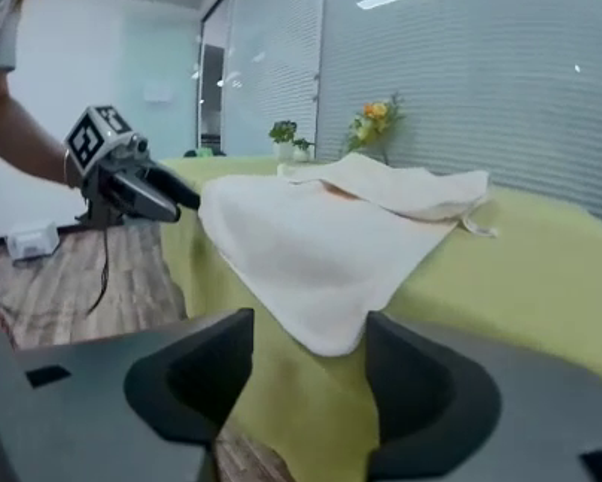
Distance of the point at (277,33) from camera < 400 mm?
No.
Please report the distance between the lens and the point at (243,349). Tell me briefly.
Looks like 93 mm.
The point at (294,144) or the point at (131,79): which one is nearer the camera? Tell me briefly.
The point at (294,144), by the look of it.
